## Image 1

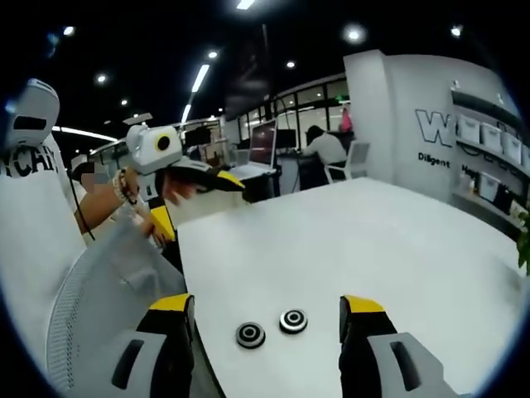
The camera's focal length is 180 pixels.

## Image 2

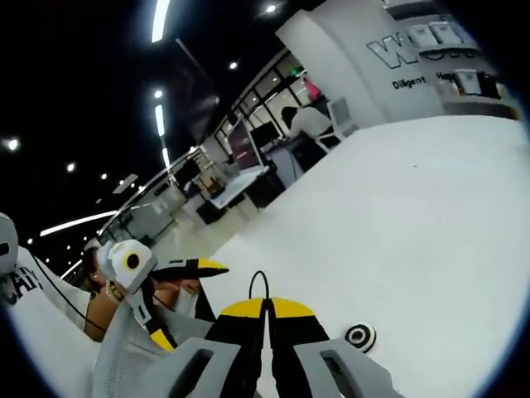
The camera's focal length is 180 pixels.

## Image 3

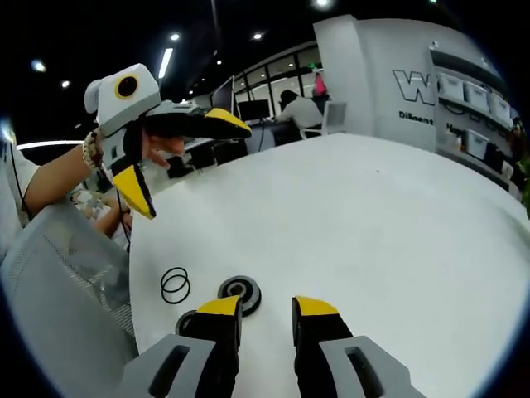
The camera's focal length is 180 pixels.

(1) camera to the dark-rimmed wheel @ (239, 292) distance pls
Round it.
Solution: 0.16 meters
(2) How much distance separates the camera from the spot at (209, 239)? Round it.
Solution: 0.26 meters
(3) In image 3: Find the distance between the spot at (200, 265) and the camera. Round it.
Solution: 0.22 meters
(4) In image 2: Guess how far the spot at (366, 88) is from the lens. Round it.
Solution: 1.31 meters
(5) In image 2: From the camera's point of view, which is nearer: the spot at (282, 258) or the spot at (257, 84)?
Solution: The spot at (282, 258)
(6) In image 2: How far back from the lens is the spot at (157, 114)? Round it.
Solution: 2.17 meters
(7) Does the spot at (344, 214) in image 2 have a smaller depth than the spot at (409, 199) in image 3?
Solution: No
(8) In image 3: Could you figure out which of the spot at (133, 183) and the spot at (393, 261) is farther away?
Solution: The spot at (393, 261)
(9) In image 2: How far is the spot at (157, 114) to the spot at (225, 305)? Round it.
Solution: 3.09 meters
